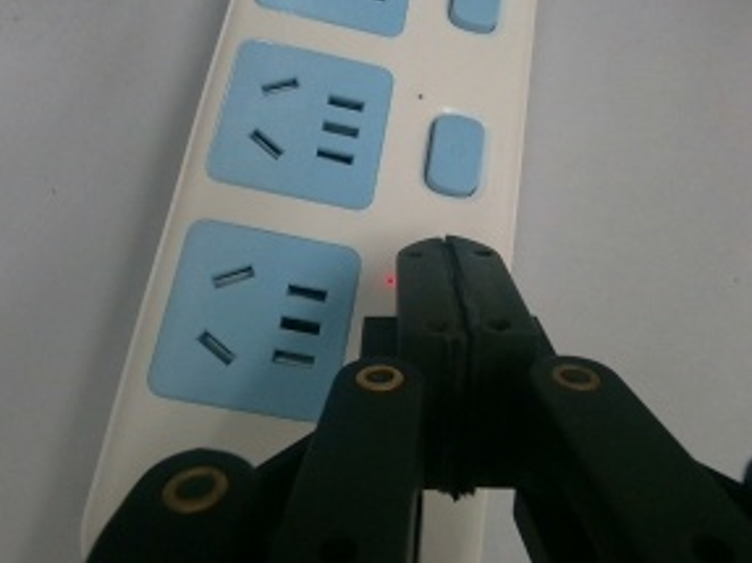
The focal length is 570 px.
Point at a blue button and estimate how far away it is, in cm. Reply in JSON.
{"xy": [454, 166], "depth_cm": 12.2}
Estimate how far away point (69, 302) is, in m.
0.133
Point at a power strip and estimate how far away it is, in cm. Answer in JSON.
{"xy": [355, 153], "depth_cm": 12.1}
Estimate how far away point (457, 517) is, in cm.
8.8
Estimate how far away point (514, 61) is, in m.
0.134
